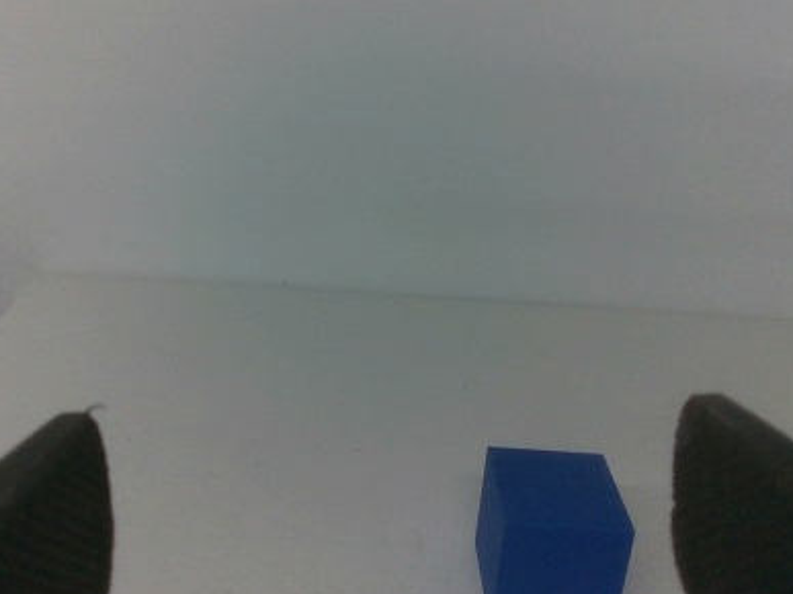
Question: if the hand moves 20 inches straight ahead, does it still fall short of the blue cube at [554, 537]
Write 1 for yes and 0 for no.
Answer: 0

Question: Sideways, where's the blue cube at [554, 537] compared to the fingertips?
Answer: 69 millimeters right

